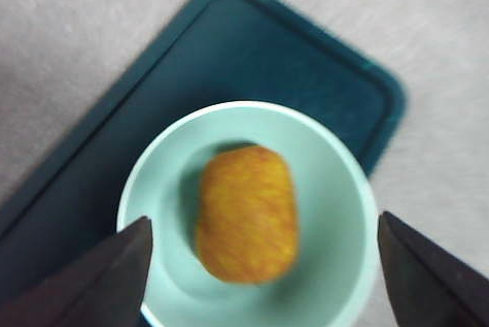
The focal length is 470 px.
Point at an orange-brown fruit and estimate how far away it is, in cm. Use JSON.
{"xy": [246, 215], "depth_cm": 23.1}
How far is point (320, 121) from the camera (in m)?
0.307
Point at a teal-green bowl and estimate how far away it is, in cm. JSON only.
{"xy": [338, 279], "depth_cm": 23.1}
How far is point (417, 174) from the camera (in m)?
0.307
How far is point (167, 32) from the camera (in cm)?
31.2
